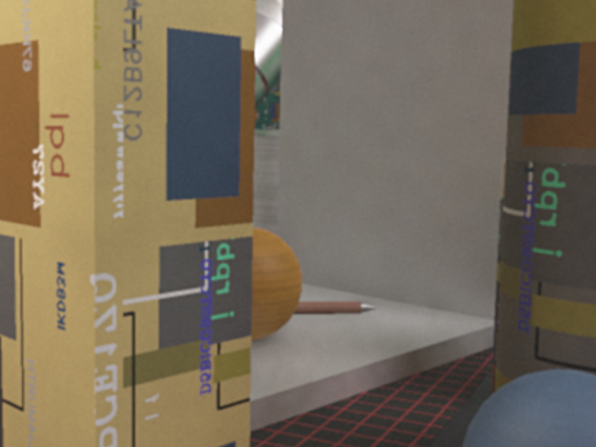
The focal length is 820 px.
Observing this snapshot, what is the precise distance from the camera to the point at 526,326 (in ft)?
0.894

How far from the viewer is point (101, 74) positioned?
0.209 m

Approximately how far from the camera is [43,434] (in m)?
0.236

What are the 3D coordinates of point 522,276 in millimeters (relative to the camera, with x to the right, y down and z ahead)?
(73, 17, 273)

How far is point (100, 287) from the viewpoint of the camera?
8.44 inches

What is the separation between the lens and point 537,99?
264 millimetres

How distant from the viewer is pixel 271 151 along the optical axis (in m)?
0.615

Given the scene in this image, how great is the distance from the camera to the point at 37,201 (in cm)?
23.0

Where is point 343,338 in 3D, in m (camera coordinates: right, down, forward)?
(0.024, 0.061, 0.439)

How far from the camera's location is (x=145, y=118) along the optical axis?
220 mm

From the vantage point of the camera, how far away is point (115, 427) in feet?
0.729
